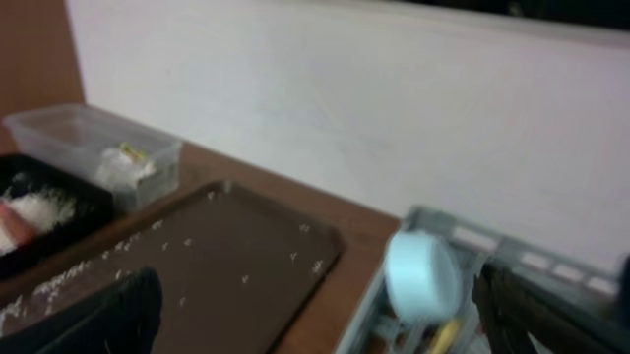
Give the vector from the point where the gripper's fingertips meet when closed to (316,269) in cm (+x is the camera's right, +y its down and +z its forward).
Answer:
(0.7, 10.9, 39.2)

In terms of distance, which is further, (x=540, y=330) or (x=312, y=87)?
(x=312, y=87)

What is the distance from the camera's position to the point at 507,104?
0.491 meters

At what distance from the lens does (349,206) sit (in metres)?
0.655

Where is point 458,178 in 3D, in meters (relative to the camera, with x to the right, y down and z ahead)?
(0.259, 0.005, 0.565)

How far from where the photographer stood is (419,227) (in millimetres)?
508

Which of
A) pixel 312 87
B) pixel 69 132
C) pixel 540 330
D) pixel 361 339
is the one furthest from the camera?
pixel 69 132

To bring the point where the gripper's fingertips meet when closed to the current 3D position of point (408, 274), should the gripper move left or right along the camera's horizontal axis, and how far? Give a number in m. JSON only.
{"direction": "right", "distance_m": 0.108}

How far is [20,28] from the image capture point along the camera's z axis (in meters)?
0.777

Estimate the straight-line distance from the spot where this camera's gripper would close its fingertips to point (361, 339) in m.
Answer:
0.282

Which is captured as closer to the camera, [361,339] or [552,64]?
[361,339]

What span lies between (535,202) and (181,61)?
2.528 ft

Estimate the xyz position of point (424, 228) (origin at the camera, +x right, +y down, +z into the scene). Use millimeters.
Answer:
(179, 85, 506)

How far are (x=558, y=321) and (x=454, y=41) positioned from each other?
0.519m

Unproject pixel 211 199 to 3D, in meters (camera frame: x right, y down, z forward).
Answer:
(-0.193, 0.045, 0.612)

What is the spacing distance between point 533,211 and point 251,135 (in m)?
0.566

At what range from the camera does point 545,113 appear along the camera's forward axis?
0.475m

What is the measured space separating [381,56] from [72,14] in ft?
2.756

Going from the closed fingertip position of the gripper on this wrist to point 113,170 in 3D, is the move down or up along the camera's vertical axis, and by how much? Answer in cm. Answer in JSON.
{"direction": "up", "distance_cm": 4.2}

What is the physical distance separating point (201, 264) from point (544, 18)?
60.2 cm

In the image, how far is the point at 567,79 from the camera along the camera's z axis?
44.9cm

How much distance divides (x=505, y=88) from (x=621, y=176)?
208mm

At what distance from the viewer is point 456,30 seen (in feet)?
1.596

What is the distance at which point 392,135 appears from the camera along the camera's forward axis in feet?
1.927

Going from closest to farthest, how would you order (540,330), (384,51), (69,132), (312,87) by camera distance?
(540,330)
(384,51)
(312,87)
(69,132)

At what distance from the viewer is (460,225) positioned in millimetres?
483

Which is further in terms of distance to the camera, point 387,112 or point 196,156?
point 196,156
